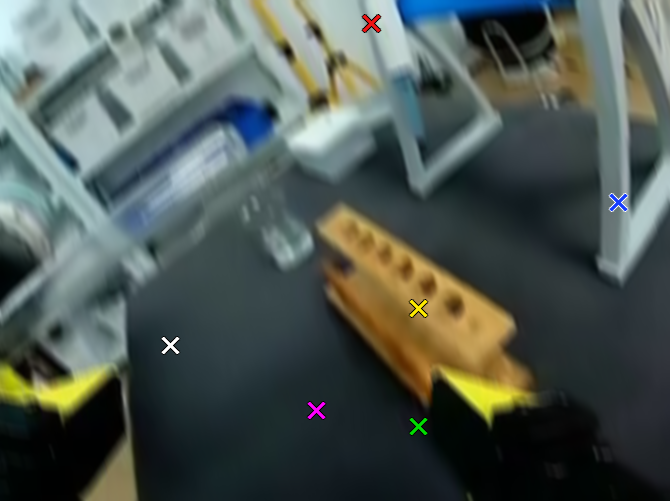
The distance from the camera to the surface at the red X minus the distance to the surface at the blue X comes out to 12.1 centimeters.
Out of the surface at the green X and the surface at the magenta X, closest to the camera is the surface at the green X.
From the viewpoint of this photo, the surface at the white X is 57.9 centimeters away.
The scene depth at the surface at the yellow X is 28.5 centimeters.
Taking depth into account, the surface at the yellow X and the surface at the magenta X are 15.3 centimeters apart.
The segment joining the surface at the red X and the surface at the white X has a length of 49.7 centimeters.
